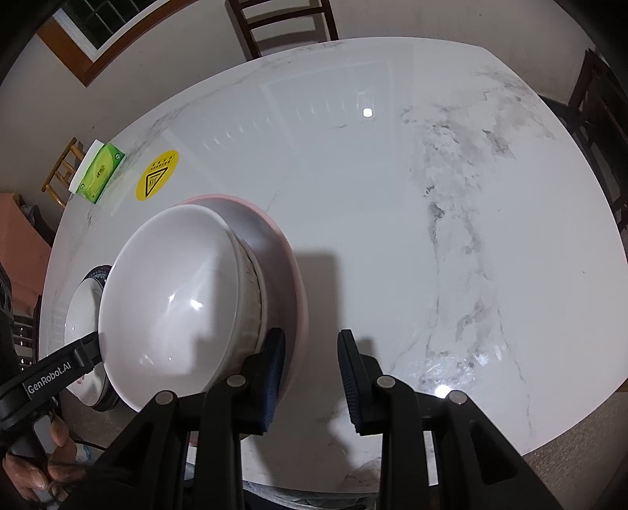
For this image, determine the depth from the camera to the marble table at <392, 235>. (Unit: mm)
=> The camera depth at the marble table at <392, 235> is 186 mm.
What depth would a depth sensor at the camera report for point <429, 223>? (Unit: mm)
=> Seen from the camera, point <429, 223> lies at a depth of 181 mm.
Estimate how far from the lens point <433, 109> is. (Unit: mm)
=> Point <433, 109> lies at roughly 218 mm from the camera.
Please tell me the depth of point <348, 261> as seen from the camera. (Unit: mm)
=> Looking through the camera, point <348, 261> is about 189 mm away.
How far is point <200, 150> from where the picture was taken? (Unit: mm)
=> The camera is separated from point <200, 150> by 288 mm.
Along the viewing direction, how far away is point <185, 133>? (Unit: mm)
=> Seen from the camera, point <185, 133> lies at a depth of 319 mm.
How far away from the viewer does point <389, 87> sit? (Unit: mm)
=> Seen from the camera, point <389, 87> lies at a depth of 246 mm.
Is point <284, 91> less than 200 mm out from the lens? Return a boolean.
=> False
